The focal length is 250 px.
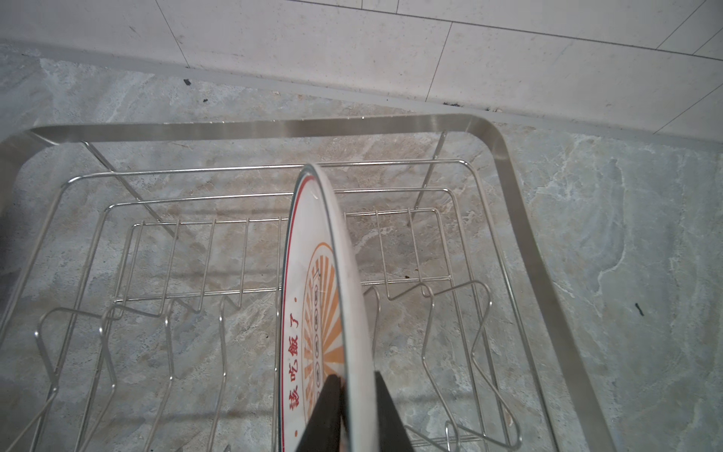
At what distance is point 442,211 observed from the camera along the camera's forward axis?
27.0 centimetres

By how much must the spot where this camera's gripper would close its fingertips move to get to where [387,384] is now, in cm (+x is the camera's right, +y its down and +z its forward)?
(3.4, 6.0, 11.9)

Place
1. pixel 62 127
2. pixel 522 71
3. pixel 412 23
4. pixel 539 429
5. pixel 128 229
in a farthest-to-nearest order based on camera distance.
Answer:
pixel 522 71 → pixel 412 23 → pixel 128 229 → pixel 539 429 → pixel 62 127

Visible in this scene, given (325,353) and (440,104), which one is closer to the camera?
(325,353)

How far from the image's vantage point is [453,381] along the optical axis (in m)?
0.215

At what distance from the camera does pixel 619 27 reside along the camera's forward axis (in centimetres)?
25.4

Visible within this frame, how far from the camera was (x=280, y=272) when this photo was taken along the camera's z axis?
0.240 m

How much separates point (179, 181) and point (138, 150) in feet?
0.214

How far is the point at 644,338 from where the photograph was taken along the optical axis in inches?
9.18

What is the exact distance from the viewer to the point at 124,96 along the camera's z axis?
0.311 metres

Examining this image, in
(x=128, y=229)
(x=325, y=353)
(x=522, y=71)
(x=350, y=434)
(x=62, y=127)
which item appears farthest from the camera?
(x=522, y=71)

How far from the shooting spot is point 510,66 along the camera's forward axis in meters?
0.299

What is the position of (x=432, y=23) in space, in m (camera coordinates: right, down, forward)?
(0.091, -0.222, 0.273)

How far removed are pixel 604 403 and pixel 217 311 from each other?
342 mm

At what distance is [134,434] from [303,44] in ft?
1.310

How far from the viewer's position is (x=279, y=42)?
0.312 m

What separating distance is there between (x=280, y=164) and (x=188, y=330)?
17.7 cm

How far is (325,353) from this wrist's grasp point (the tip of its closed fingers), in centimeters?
2.6

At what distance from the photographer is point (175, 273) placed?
239 mm

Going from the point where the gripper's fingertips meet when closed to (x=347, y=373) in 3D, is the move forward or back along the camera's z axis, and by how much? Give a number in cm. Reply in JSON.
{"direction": "back", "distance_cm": 2.4}

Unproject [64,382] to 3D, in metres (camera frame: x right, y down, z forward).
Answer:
(-0.232, 0.105, 0.206)

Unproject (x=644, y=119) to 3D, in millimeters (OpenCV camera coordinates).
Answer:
(384, -151, 329)

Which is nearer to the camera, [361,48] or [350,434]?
[350,434]

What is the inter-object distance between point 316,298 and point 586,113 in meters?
0.426

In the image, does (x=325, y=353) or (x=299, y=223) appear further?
(x=299, y=223)

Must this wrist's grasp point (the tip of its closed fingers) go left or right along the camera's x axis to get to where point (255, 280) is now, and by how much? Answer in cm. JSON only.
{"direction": "left", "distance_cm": 8.6}

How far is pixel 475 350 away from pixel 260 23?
400mm
